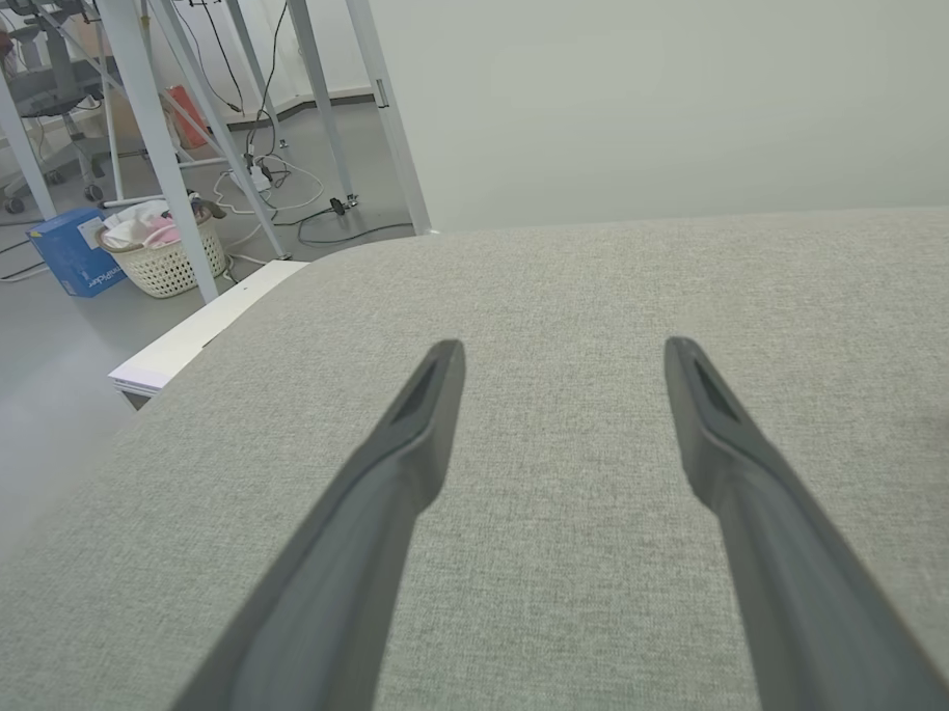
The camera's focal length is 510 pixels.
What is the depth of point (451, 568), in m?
0.203
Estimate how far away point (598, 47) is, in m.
0.571
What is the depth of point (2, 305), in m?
1.508
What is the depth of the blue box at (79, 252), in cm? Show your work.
True size ~ 22.5 cm
Edges: (60, 214), (99, 292)
Apparent size = sqrt((99 - 60)**2 + (292 - 214)**2) = 87 px
Distance = focal length * true size / apparent size = 510 * 22.5 / 87 = 131.9 cm
